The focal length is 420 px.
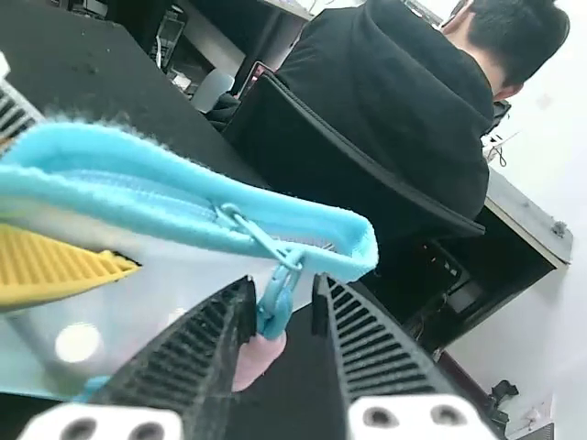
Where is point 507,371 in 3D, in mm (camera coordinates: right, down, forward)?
(749, 537, 1425)

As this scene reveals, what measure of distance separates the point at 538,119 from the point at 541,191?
0.27m

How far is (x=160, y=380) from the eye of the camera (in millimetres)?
85

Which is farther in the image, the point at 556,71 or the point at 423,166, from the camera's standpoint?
the point at 556,71

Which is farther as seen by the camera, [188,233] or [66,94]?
[66,94]

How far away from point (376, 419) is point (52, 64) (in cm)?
55.8

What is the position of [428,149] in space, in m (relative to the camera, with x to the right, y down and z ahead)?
(0.216, -0.099, 0.639)

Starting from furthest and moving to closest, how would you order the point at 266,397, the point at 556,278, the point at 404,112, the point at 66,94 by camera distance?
1. the point at 556,278
2. the point at 404,112
3. the point at 66,94
4. the point at 266,397

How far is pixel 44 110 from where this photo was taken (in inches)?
16.85

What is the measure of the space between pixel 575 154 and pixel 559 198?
16.3 cm

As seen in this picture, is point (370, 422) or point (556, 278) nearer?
point (370, 422)

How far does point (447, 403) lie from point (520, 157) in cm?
177.1

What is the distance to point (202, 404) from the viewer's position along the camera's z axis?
0.08 meters

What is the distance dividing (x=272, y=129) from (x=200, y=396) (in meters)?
0.56

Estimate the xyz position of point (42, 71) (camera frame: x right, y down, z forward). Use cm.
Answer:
(-28.0, -16.3, 47.5)

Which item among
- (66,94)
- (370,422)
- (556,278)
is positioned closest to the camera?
(370,422)

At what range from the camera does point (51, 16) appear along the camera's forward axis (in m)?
0.58

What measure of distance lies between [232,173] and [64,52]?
0.26 meters

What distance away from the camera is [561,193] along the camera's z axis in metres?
1.51

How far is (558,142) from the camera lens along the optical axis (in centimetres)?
151.5

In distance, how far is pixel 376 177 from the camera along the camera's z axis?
0.59 m

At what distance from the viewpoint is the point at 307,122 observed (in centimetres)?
58.9

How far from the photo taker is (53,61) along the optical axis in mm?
503
